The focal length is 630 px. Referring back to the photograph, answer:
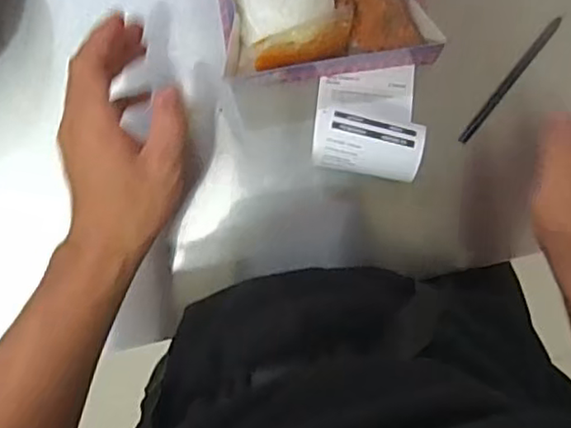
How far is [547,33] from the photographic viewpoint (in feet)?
1.69

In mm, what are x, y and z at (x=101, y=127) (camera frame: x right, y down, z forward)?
(-114, -56, 405)

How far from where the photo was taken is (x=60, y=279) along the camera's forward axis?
1.358ft

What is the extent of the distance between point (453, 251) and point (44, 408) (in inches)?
15.11

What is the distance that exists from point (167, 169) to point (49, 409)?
0.16 m

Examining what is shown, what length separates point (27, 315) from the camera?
409mm

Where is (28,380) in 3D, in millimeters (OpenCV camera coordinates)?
(-145, 93, 386)

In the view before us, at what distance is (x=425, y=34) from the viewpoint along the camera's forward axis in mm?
484

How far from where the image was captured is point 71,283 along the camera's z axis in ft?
1.33

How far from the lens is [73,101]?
0.42m

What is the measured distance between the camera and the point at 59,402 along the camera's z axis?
1.316 feet

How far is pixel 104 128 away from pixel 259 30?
0.15 metres

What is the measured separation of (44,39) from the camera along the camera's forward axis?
0.56 meters

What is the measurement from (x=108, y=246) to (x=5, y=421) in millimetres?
109

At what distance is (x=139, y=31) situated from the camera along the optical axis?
45.4 cm

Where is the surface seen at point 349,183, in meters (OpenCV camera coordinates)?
(0.057, -0.028, 0.547)

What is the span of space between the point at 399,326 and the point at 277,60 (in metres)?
0.24
